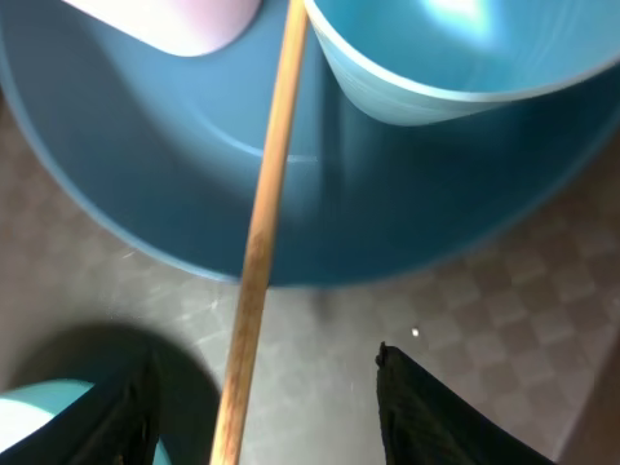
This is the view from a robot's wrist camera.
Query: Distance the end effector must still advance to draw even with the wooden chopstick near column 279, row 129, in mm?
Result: 55
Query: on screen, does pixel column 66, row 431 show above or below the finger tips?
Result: below
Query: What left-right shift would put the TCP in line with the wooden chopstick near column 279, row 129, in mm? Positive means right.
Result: +6
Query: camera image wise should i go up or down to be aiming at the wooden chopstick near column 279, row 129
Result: up
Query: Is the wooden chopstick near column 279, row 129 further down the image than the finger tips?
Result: no
